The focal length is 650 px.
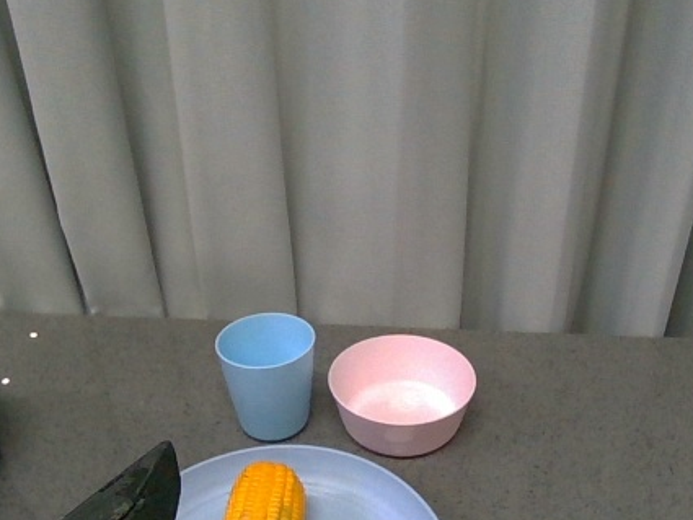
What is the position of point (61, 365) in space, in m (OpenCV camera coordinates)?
(-0.274, 0.103, 0.630)

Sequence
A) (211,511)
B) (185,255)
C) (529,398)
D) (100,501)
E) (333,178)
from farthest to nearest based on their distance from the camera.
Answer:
(185,255)
(333,178)
(529,398)
(211,511)
(100,501)

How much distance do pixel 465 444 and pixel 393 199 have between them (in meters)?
0.23

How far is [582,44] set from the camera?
1.783ft

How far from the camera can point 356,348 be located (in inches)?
22.31

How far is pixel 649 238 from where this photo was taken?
62.2 cm

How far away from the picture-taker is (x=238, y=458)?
1.534 feet

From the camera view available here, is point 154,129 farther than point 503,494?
Yes

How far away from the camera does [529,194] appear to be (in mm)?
615

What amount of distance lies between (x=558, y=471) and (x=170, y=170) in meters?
0.45

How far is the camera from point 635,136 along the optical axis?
1.970 ft

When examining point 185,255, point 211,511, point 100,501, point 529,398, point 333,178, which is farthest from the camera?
point 185,255

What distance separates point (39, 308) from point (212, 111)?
1.042 feet

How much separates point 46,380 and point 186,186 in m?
0.22

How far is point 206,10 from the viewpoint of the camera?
54.9cm

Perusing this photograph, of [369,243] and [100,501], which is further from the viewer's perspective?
[369,243]

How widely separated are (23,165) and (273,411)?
0.35 metres

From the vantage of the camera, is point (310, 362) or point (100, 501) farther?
point (310, 362)

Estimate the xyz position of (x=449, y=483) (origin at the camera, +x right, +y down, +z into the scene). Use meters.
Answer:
(0.078, 0.170, 0.478)

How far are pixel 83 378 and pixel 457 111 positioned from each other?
42.3cm

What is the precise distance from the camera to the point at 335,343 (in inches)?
25.81

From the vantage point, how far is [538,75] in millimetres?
565

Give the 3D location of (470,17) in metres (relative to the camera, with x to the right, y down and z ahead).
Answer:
(0.105, -0.204, 0.559)
